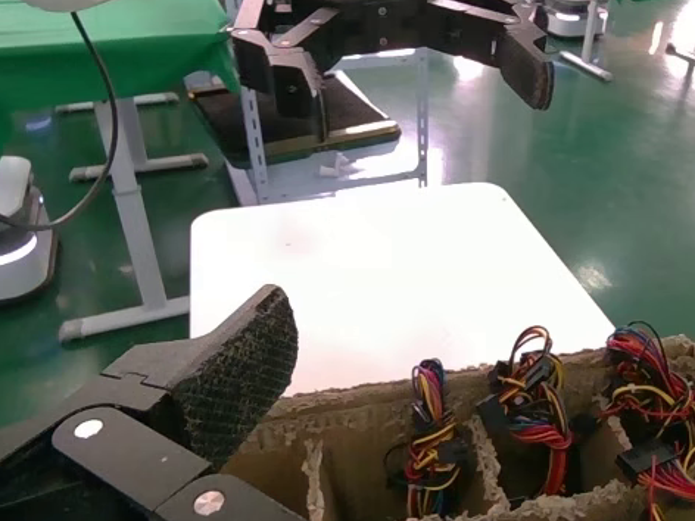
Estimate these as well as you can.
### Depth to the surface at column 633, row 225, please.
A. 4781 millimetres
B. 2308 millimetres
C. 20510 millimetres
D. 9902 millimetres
B

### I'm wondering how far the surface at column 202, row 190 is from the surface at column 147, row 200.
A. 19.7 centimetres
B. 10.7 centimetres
A

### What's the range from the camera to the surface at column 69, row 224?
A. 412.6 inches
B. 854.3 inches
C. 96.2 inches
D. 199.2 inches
C

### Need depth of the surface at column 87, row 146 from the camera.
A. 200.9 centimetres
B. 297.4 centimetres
B

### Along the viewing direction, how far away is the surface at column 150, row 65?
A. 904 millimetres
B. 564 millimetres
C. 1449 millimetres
C

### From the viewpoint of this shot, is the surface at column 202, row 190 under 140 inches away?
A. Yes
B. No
A

